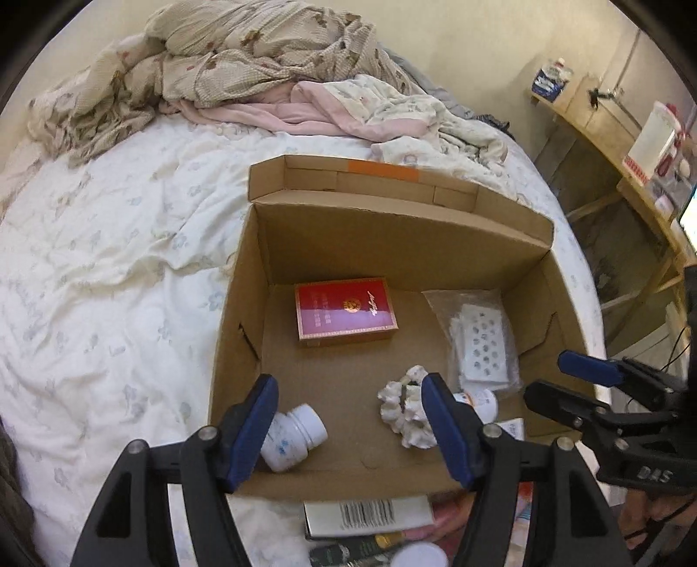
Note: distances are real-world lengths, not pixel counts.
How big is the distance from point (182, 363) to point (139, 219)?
0.708 ft

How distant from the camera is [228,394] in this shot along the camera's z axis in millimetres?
132

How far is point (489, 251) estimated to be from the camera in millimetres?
218

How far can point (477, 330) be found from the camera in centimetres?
25.1

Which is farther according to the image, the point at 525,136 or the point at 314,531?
the point at 525,136

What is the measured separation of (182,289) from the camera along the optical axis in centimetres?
23.3

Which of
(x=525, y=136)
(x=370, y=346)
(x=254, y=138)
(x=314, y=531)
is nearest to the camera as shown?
(x=314, y=531)

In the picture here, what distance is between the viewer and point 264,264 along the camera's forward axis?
0.22 metres

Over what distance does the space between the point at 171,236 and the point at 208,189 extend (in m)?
0.10

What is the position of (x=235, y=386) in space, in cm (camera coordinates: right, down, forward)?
(-6.9, 4.8, 14.7)

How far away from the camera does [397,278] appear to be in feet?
0.84

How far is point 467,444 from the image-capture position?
0.07m

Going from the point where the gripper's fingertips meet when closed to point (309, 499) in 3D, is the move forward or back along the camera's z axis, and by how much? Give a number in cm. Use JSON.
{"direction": "back", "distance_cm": 3.1}

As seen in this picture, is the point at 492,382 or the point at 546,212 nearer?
the point at 492,382

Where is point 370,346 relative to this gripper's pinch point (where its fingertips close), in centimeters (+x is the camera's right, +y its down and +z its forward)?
(1.8, 0.1, 11.2)

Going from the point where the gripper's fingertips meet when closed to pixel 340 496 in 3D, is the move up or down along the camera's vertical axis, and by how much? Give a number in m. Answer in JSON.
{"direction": "down", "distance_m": 0.056}

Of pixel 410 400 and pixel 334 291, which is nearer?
pixel 410 400

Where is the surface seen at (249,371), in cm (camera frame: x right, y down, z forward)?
(-7.5, 4.8, 18.5)

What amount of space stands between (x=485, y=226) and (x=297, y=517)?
0.945 feet

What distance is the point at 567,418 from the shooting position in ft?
0.30

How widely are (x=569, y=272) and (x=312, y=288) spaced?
1.348 feet

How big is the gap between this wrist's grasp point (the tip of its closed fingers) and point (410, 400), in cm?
9.0

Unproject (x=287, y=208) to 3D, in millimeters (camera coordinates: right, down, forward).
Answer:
(-45, -70, 178)

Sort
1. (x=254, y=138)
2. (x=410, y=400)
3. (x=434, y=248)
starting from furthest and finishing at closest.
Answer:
(x=254, y=138) > (x=434, y=248) > (x=410, y=400)

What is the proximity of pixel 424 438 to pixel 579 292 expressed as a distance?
368mm

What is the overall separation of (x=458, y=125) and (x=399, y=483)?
25.51 inches

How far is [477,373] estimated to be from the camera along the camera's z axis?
0.752 feet
